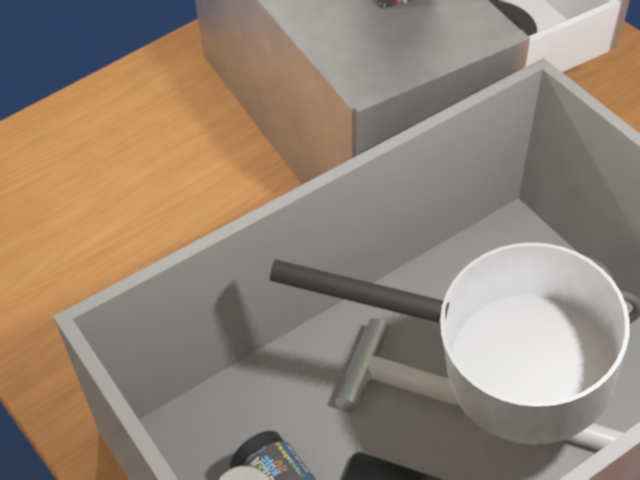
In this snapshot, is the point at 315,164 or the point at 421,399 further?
the point at 315,164

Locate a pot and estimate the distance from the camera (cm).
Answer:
[513,335], 105.1 cm

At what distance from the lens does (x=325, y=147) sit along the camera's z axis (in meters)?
1.206

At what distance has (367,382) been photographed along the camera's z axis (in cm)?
113.2

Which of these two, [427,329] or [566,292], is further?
[427,329]

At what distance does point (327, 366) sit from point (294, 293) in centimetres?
9.2

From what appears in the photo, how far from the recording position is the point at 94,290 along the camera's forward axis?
4.081 feet

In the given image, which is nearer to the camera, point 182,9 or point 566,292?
point 566,292

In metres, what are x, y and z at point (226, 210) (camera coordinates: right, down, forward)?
(-0.119, -0.037, 1.318)

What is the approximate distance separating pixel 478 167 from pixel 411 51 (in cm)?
16.1

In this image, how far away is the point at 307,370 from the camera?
1.163 meters

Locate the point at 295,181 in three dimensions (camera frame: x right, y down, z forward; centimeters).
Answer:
(-3.2, -7.6, 134.6)

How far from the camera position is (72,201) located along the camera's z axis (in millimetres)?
1334

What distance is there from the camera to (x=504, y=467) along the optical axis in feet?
3.552

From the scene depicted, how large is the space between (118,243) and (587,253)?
22.51 inches

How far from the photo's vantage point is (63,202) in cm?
133.3

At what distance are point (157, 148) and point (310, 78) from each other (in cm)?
31.6

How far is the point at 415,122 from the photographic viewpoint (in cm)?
114.8
